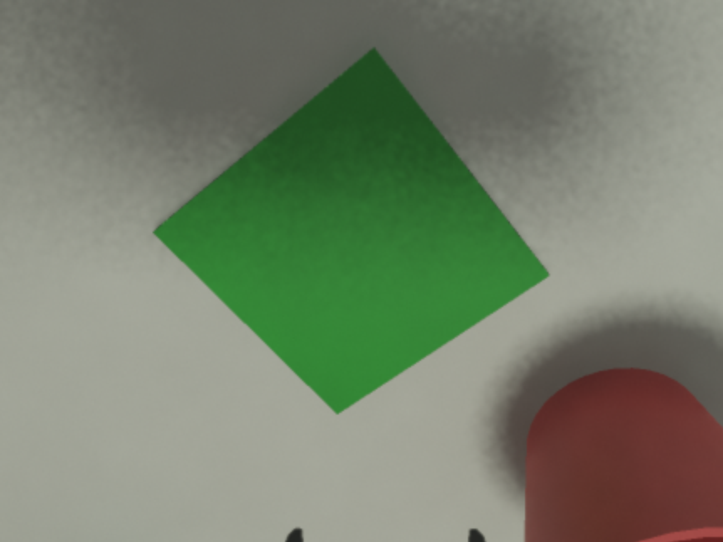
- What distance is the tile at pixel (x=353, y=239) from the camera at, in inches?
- 9.7 in
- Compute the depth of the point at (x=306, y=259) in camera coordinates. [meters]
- 0.251 m
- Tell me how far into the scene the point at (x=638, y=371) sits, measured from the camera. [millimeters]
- 264 mm
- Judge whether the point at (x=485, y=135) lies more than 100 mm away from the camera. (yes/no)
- yes
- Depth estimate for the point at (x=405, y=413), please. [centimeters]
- 27.9 cm
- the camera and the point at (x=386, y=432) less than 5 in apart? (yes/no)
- no
